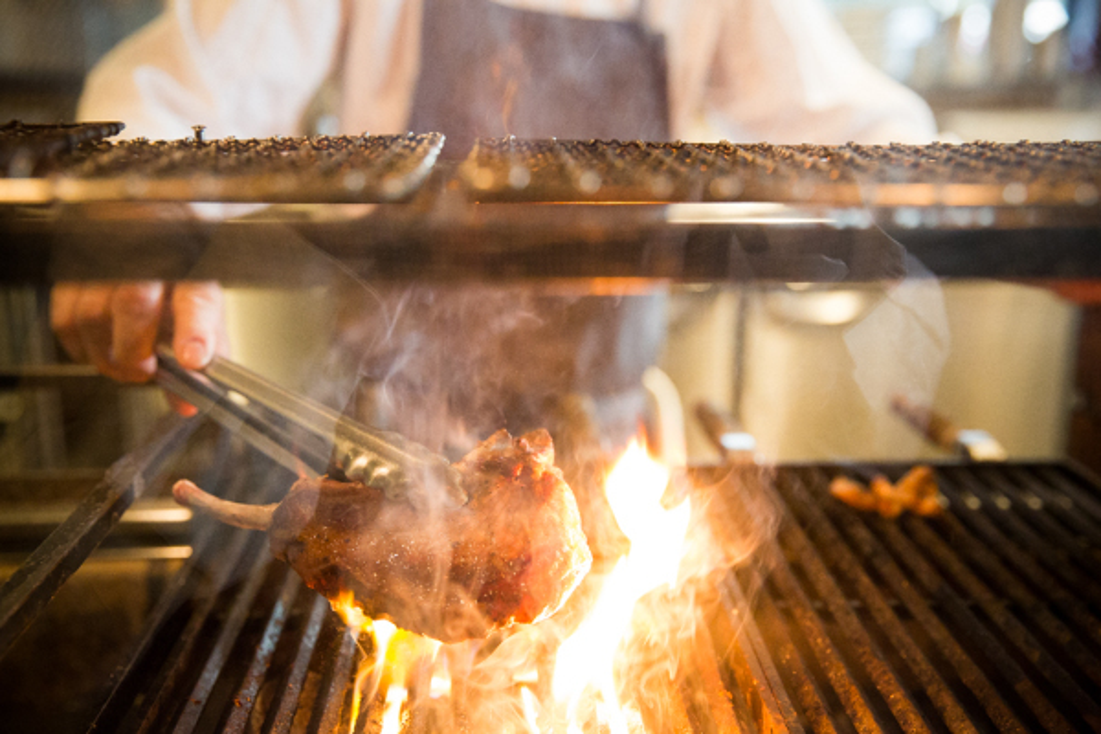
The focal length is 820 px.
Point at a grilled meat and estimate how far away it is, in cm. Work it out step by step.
Position in the image: (433, 544)
Edge pixels: (177, 500), (588, 547)
Size in pixels = √((588 − 177)² + (547 − 500)²) = 414 px
True size ≈ 23.0 cm
Distance from the camera = focal length × true size / size in pixels = 820 × 23.0 / 414 = 45.6 cm
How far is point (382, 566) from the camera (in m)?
0.451
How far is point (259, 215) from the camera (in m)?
0.378
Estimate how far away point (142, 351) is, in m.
0.534
